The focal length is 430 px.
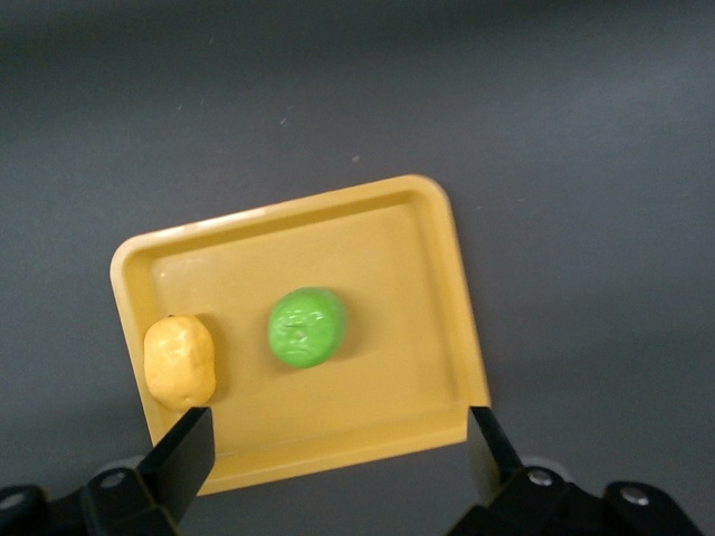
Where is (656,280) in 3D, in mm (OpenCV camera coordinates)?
(302, 11, 437)

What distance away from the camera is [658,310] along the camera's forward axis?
439 mm

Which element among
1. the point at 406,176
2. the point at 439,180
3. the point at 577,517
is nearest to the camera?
the point at 577,517

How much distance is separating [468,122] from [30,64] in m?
0.440

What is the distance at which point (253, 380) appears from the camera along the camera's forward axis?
17.47 inches

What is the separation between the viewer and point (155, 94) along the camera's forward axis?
429 millimetres

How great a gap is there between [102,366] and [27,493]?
0.395 meters

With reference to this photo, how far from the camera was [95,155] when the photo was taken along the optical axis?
43.3 centimetres

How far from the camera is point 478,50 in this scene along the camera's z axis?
42.5 cm

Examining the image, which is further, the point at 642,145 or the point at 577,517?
the point at 642,145

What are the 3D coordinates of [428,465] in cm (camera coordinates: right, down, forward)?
(7.1, 20.5, 45.1)

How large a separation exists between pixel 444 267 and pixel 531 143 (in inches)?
6.08

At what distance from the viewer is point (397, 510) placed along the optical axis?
1.492 feet

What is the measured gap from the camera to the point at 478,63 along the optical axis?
425 mm

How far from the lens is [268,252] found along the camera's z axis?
436 mm

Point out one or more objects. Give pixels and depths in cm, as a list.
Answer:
- tray [391,257]: 43.5 cm

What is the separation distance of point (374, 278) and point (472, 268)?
0.325ft

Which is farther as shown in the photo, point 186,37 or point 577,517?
point 186,37
